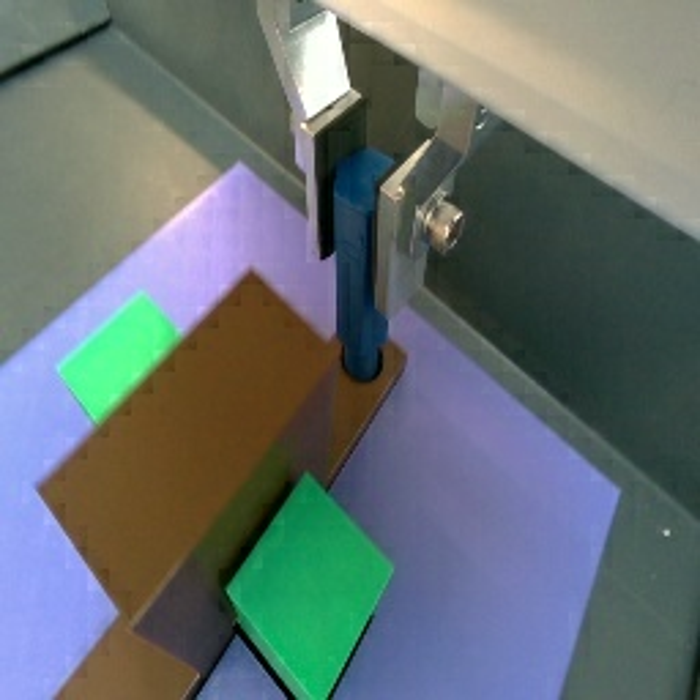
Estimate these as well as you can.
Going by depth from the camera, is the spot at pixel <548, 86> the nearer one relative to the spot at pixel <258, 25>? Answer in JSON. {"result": true}
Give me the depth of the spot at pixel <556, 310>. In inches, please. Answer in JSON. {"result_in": 9.7}
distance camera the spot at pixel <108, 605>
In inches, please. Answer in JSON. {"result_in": 5.7}
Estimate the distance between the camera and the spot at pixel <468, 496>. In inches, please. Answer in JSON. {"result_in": 6.9}
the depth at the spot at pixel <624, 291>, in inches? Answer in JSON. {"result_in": 8.8}
